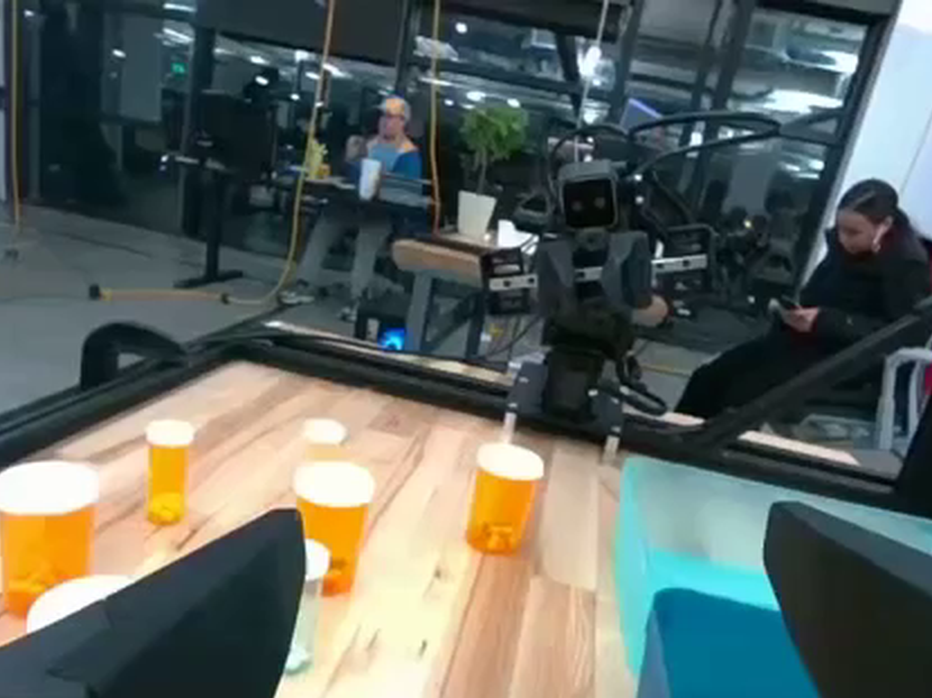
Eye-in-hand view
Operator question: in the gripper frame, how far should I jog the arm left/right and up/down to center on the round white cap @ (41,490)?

left: 210 millimetres / down: 96 millimetres

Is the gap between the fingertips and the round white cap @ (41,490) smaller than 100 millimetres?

no

